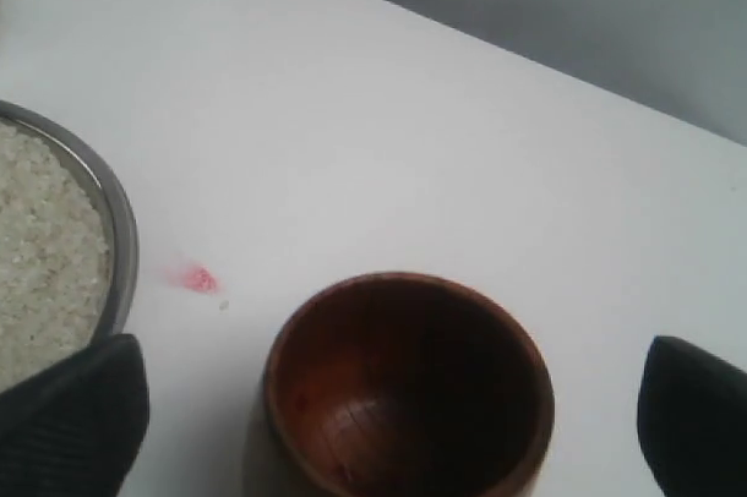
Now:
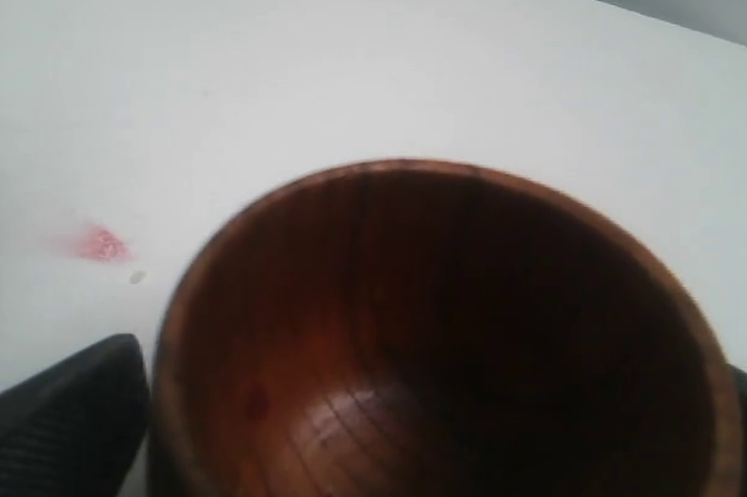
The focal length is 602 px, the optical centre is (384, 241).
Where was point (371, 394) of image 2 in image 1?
[374, 403]
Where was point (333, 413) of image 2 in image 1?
[349, 413]
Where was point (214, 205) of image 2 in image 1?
[279, 254]
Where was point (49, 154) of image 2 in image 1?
[164, 208]
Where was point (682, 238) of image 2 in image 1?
[633, 304]
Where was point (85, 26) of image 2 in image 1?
[188, 100]
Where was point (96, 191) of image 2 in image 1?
[196, 239]
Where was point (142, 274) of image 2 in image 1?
[227, 303]
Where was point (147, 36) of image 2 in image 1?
[234, 110]
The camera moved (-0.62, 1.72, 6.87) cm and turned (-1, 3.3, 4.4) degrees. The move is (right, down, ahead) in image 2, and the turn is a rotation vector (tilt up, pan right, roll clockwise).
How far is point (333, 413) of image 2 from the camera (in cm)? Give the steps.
Same point in image 1: (349, 413)
Lens distortion: small
Without the rotation = (349, 413) rotated by (1, -3.3, -4.4) degrees = (327, 406)
Shift in y = 406 - 413 = -7 px, too small to triangulate
Depth ≈ 11.3 cm
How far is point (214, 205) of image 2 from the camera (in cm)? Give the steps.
Same point in image 1: (279, 254)
Lens distortion: small
Without the rotation = (279, 254) rotated by (1, -3.3, -4.4) degrees = (244, 253)
Shift in y = 253 - 205 = 48 px
Pixels from centre = 253 - 241 = 12 px
Depth = (focal length × move down - pixels from centre × move ahead) / shift = (602 × 1.72 - 12 × 6.87) / 48 = (1035.44 - 82.44) / 48 = 953 / 48 = 19.9 cm
